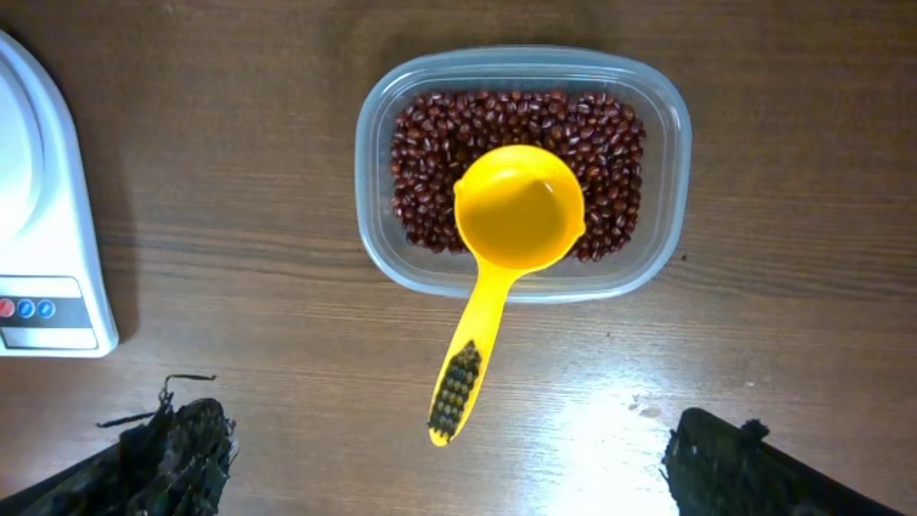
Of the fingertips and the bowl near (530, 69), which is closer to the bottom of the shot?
the fingertips
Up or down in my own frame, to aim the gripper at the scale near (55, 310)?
down
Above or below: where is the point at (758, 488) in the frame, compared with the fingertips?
below
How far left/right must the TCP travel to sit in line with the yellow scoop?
right by 0.033 m
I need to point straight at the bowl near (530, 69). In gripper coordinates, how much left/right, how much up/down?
right by 0.035 m, then up by 0.061 m
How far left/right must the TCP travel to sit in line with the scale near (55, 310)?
left by 0.270 m
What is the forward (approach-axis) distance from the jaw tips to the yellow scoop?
about 0.157 m
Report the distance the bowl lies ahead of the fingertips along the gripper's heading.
about 0.162 m
